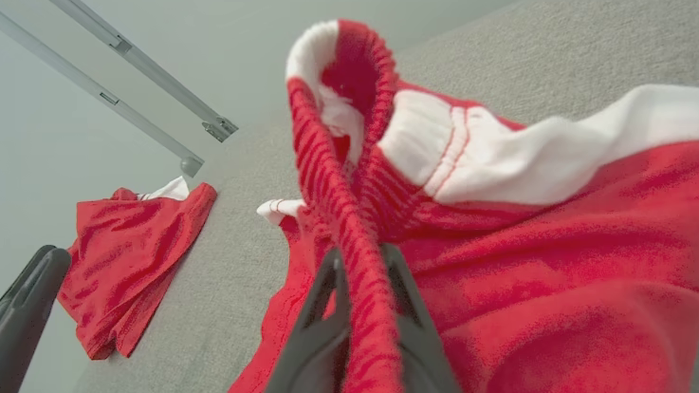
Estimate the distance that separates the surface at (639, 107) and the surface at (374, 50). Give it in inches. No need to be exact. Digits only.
3

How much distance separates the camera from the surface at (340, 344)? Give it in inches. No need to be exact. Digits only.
3

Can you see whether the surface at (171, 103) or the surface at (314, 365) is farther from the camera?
surface at (171, 103)

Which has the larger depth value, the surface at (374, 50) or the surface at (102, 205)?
surface at (102, 205)

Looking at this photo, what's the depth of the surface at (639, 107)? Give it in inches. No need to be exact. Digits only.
5

